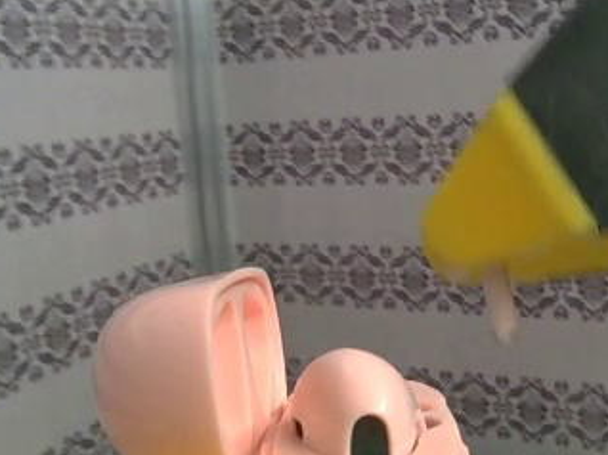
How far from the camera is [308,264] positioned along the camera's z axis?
83.2 cm

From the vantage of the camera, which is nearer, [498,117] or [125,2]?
[498,117]

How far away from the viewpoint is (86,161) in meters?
0.722

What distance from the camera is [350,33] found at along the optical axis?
0.759 metres

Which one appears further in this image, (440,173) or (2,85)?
(440,173)

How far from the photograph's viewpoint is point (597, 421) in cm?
71.2

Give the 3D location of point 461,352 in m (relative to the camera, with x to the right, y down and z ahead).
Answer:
(0.163, 0.129, 0.766)

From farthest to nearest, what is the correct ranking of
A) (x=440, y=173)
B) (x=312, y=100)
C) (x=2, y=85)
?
1. (x=312, y=100)
2. (x=440, y=173)
3. (x=2, y=85)

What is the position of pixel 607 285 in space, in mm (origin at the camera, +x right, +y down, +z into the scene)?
(284, 55, 685)

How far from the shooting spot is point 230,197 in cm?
86.2

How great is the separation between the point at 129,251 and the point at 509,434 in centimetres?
43.0

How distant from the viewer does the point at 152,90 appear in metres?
0.801

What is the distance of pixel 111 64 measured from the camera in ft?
2.457

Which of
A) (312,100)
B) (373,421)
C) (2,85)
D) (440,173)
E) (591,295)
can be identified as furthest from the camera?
(312,100)

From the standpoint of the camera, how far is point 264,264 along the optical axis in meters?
0.859

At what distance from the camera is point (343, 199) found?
0.797m

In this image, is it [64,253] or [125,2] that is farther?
[125,2]

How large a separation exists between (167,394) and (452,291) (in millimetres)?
710

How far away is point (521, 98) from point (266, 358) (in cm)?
9.3

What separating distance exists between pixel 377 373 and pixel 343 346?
2.531 ft

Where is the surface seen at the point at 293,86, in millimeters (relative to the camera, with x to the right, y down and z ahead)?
(-10, -148, 800)

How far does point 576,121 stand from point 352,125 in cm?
63.1
